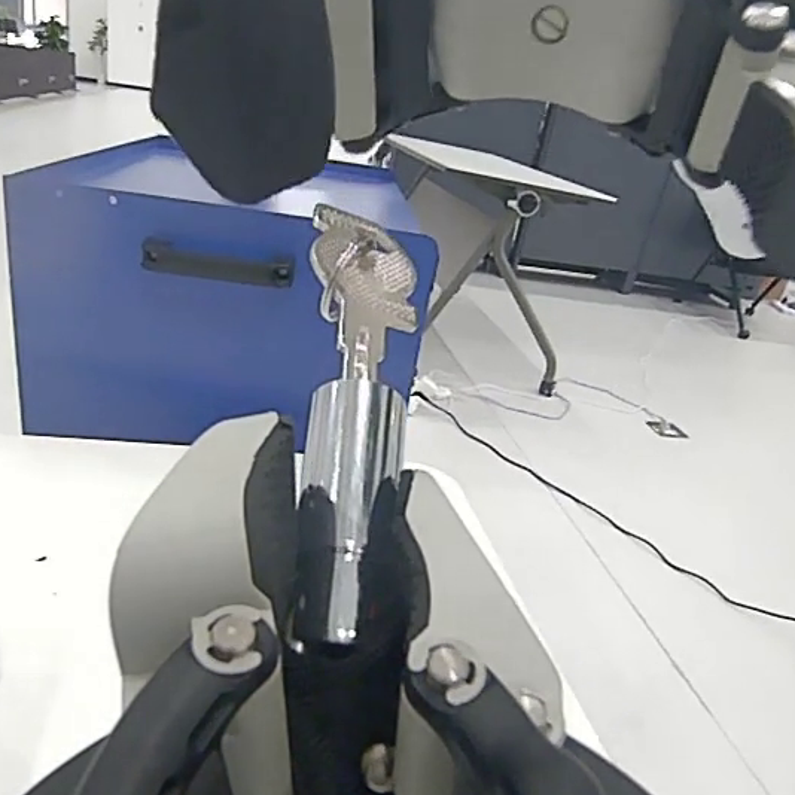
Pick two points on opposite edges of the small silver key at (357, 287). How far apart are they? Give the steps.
Physical span ≈ 2.0 cm
Edges: (323, 295), (416, 276)
Apparent span = √((416 − 323)² + (295 − 276)²) = 95 px
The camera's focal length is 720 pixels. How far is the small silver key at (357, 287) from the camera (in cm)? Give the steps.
Distance from the camera = focal length × physical span / apparent span = 720 × 2.0 / 95 = 15.2 cm
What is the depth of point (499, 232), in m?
2.434
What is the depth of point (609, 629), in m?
1.546
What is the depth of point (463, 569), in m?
0.106
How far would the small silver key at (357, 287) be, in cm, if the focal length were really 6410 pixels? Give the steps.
Distance from the camera = focal length × physical span / apparent span = 6410 × 2.0 / 95 = 134.9 cm
